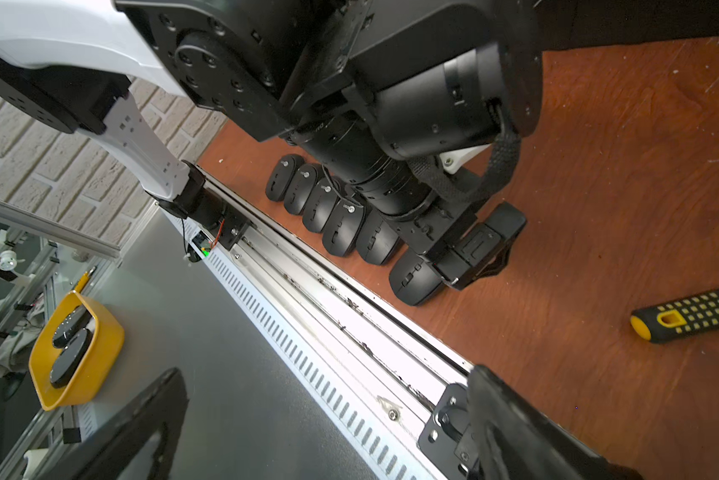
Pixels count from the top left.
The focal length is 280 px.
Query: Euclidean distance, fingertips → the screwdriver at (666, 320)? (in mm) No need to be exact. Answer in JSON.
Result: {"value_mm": 295}
